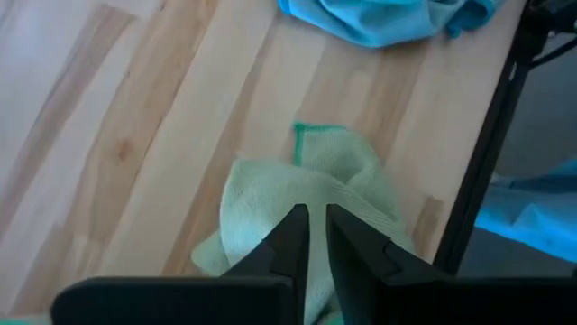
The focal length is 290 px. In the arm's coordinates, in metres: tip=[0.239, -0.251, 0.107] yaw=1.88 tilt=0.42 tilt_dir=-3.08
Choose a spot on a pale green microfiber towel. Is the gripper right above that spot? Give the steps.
Pale green microfiber towel: pixel (271, 193)
Spot straight below the gripper: (288, 200)
Offset right in the picture: about -0.013 m
Offset up in the picture: about 0.005 m
Picture right, in the arm's axes = (cos(yaw), sin(yaw)) = (cos(1.88), sin(1.88)) = (-0.304, 0.953)
Picture up, in the arm's axes = (-sin(yaw), cos(yaw)) = (-0.953, -0.304)
Move = offset right * picture right + offset up * picture up = -0.013 * (-0.304, 0.953) + 0.005 * (-0.953, -0.304) = (-0.001, -0.014) m
Target = tip + move = (0.239, -0.251) + (-0.001, -0.014) = (0.238, -0.265) m
Length of the move = sqrt((-0.001)^2 + (-0.014)^2) = 0.014 m
Lined up (within 0.02 m)? 0.014 < 0.02, so yes
